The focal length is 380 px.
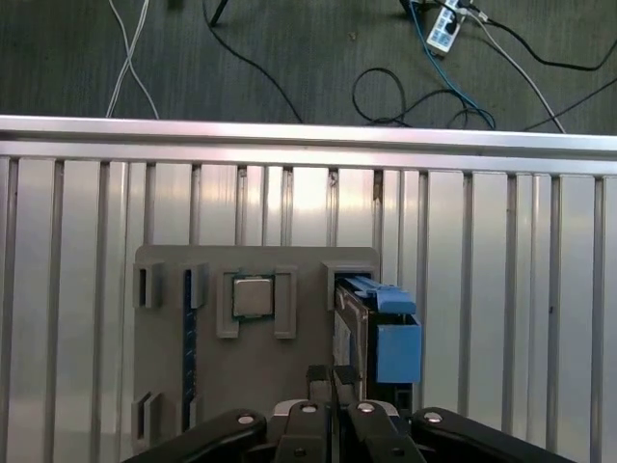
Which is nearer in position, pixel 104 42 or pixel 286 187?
pixel 286 187

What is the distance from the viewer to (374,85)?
1.191m

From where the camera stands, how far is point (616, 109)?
1.216m

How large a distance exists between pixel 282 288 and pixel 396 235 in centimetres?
11.0

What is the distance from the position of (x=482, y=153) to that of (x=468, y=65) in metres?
1.036

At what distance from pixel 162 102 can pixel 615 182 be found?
117.2 centimetres

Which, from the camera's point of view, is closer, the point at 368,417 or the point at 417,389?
the point at 368,417

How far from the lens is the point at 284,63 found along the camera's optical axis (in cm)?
118.9

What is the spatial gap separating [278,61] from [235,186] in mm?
991

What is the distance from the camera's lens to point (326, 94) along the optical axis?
3.903 ft

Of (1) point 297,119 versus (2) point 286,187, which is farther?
(1) point 297,119

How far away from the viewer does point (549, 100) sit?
1.206 m

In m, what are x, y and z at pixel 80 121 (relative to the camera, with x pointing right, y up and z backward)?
(-0.198, 0.100, -0.332)

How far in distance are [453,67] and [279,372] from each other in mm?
1191

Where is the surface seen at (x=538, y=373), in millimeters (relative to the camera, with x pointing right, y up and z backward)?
(206, -122, -336)

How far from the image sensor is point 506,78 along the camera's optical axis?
3.940 ft

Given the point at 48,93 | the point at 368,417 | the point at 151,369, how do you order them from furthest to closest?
1. the point at 48,93
2. the point at 151,369
3. the point at 368,417

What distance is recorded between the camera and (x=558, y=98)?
1208 millimetres

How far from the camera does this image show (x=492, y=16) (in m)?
1.201

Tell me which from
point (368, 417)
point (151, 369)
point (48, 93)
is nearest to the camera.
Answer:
point (368, 417)

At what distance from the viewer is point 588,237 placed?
0.340m

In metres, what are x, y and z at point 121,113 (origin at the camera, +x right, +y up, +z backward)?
(-0.574, 0.382, -1.184)

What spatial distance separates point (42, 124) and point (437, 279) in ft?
1.217
